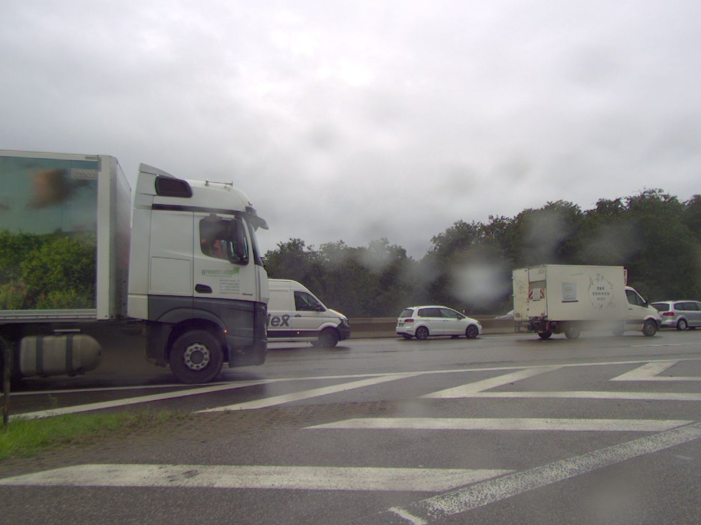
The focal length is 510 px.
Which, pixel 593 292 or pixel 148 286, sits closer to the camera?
pixel 148 286

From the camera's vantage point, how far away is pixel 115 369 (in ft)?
28.8

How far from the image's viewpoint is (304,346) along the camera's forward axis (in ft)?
61.8

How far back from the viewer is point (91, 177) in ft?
29.2

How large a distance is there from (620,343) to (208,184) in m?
20.9

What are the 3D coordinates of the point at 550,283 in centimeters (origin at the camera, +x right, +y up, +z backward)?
(856, -89, -2237)

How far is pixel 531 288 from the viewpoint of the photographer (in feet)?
73.7

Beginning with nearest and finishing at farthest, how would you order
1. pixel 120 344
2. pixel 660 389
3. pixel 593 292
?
pixel 660 389
pixel 120 344
pixel 593 292

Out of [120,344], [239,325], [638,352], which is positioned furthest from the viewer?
[638,352]

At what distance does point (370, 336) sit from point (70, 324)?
1794 centimetres

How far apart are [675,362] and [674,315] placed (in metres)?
22.6

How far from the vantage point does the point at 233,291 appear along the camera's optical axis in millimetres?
9590

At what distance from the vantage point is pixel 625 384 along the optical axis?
8109 mm

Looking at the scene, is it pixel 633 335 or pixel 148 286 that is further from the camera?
pixel 633 335

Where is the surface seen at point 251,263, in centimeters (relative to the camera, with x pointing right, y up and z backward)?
(-193, -2, -979)

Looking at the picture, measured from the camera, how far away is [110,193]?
9.00 meters

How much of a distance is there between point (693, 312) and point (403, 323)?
18538mm

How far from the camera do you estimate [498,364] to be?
1143 centimetres

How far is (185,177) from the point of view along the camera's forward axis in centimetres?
957

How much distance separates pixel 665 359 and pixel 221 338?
32.5 ft

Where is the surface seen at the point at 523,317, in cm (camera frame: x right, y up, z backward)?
(770, -241, -2322)

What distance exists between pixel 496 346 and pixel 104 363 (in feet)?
36.2

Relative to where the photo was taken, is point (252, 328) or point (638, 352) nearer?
point (252, 328)
